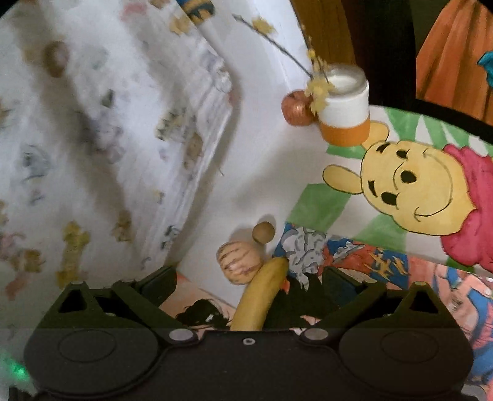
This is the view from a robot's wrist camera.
1. What width must the gripper clear to close on the small brown ball-shaped fruit at (263,231)?
About 0.030 m.
2. Which one is more in the foreground, the cartoon-patterned white cloth at (92,138) or the striped fruit at (238,262)?
The cartoon-patterned white cloth.
3. depth of the small brown ball-shaped fruit at (263,231)
About 0.282 m.
4. Depth reading at the white-and-orange jar at (344,106)?
About 0.255 m.
5. I need the actual distance from the small brown ball-shaped fruit at (263,231) to the striped fruit at (238,262), not the on-screen one.
About 0.055 m.
6. What's the 3D distance the reddish-orange round fruit at (296,108) to the white-and-orange jar at (344,106)?
About 0.104 m.
